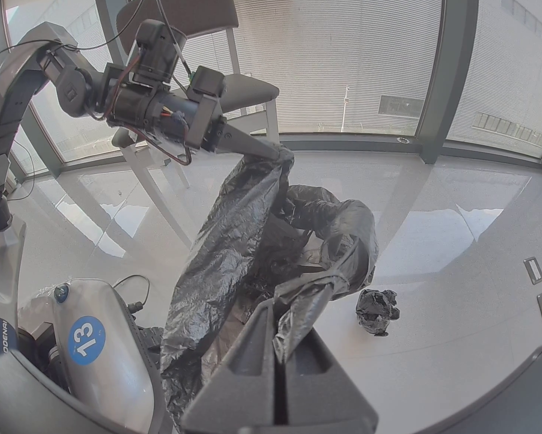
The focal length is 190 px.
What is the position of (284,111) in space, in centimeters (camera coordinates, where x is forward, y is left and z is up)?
(88.8, -6.9, 53.3)

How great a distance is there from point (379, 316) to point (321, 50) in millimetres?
973

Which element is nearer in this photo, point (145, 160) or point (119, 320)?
point (119, 320)

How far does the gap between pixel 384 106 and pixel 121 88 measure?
1043 mm

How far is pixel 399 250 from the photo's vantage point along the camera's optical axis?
0.551 metres

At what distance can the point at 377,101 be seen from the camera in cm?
75.9

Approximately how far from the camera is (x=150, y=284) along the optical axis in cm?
57.7

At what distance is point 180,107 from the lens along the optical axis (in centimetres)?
17.0

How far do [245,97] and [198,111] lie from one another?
0.251 meters

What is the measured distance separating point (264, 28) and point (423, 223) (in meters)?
1.023

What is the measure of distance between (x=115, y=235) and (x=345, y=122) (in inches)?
48.82

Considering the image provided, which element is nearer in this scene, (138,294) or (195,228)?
(138,294)

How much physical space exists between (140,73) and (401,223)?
2.588 ft

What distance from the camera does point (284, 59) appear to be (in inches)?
27.08

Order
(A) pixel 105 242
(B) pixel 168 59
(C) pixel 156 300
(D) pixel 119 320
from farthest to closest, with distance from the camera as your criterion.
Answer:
(A) pixel 105 242
(C) pixel 156 300
(D) pixel 119 320
(B) pixel 168 59

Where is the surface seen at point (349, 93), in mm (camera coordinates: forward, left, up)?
(760, -375, 582)

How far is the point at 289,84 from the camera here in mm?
773

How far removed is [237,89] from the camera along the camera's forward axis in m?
0.379

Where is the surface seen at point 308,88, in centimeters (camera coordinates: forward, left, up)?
(77.9, -17.5, 60.3)

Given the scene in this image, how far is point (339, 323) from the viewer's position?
0.459 meters

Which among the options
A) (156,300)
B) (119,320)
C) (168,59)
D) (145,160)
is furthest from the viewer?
(156,300)

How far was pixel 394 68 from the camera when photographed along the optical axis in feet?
2.036

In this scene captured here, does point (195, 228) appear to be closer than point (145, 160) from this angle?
No
